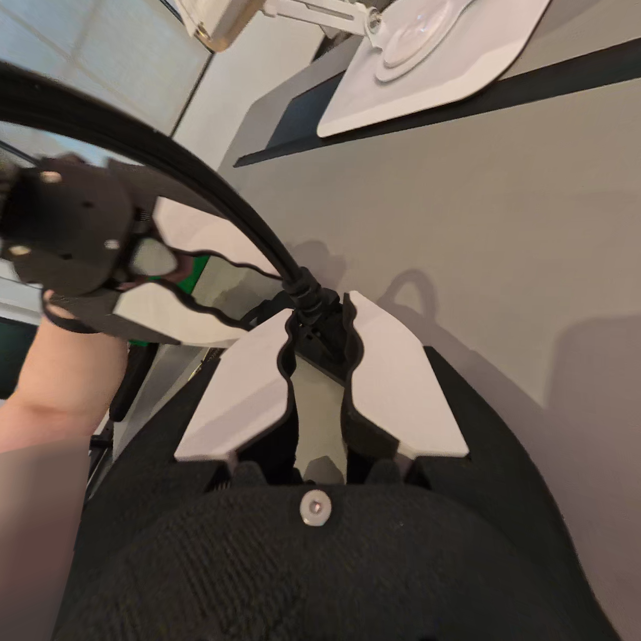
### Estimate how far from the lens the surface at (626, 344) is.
around 3.9 inches

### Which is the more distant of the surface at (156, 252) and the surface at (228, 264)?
the surface at (228, 264)

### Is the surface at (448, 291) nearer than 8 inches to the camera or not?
yes

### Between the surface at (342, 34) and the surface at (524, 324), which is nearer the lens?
the surface at (524, 324)

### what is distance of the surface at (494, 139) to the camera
around 6.5 inches

